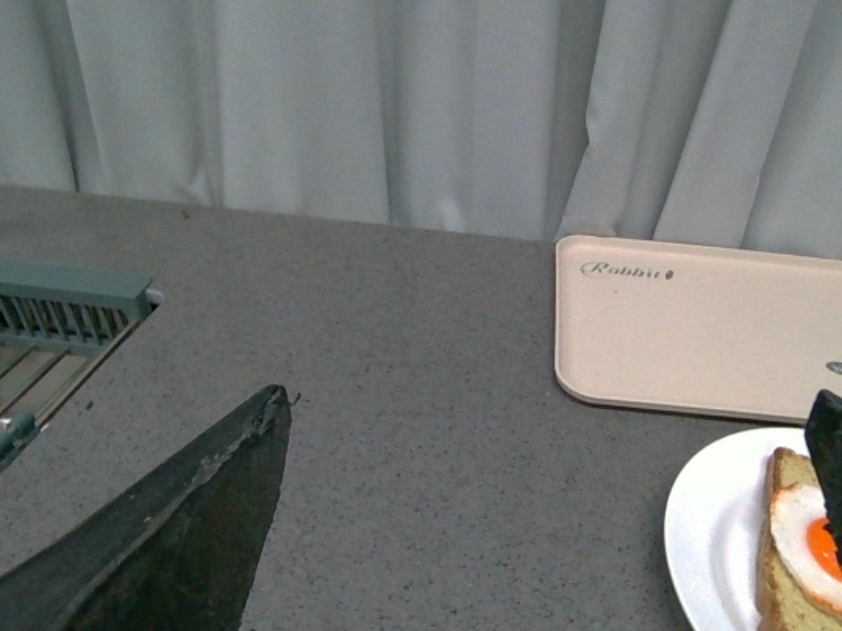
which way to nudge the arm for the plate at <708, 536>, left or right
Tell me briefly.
Horizontally, the plate at <708, 536> is offset from the gripper to the right.

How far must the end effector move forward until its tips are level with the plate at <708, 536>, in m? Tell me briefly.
Looking down the gripper's axis, the fingertips are behind the plate at <708, 536> by 0.176 metres.

